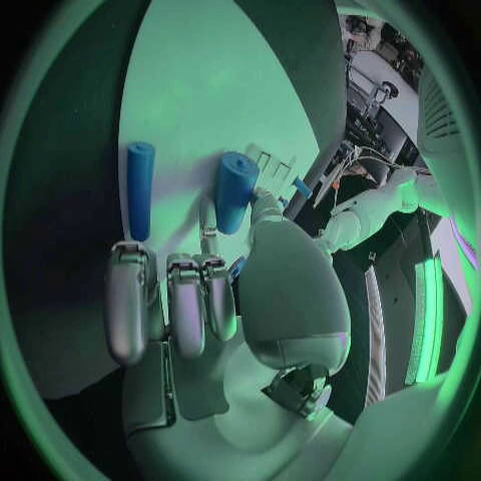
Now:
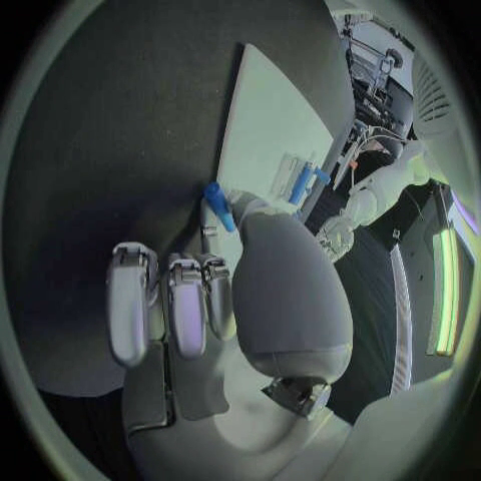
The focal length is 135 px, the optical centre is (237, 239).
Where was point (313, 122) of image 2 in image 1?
[297, 117]
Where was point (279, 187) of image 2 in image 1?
hidden
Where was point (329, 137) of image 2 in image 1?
[315, 148]
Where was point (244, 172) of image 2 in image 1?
[176, 161]
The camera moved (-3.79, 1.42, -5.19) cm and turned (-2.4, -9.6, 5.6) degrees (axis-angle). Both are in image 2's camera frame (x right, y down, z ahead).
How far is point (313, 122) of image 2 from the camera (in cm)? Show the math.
Same point in image 1: (297, 117)
Lens distortion: too large to triangulate
Depth ≈ 16.8 cm
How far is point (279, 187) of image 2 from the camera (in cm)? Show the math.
Same point in image 1: hidden, so can't triangulate
Depth ≈ 19.4 cm
